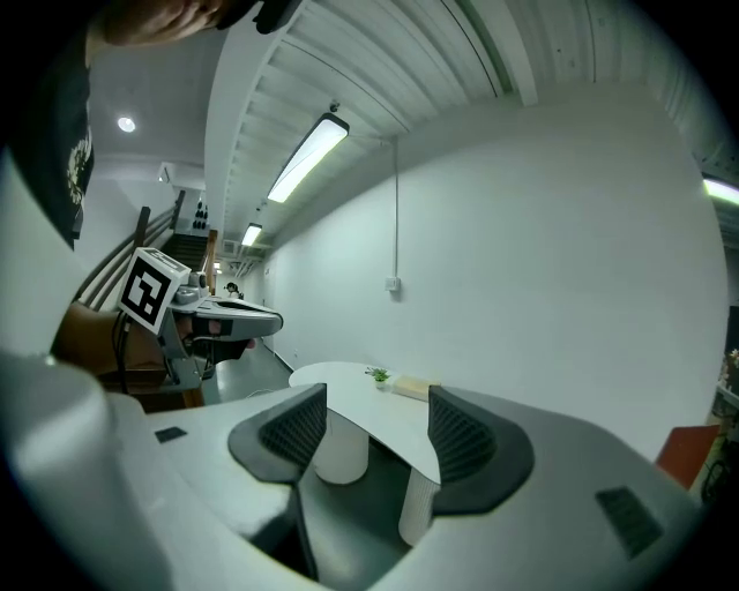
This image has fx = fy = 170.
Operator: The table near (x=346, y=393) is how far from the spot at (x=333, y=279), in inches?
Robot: 41.7 in
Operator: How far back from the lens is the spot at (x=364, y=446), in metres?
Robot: 0.864 m
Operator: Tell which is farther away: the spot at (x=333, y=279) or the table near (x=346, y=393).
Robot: The spot at (x=333, y=279)
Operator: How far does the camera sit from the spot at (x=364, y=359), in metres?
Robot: 1.293 m
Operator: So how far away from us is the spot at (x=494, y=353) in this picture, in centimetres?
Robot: 70.4 cm
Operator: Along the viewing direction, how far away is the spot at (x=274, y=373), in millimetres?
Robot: 2301 mm
